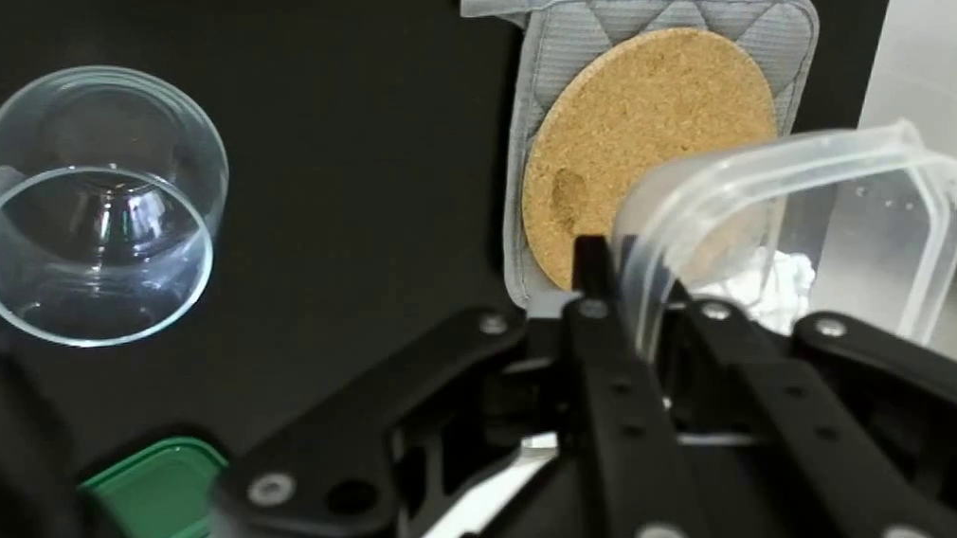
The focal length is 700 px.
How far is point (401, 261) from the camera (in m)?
0.413
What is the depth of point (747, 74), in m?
0.423
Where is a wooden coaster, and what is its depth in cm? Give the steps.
Pixel: (666, 101)
Opposite edges: (523, 216), (746, 54)
Size in the image = √((746 - 523)² + (216 - 54)²) = 276 px
True size ≈ 16.6 cm
Depth = focal length × true size / size in the image = 700 × 16.6 / 276 = 42.1 cm
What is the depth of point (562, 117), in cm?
38.4
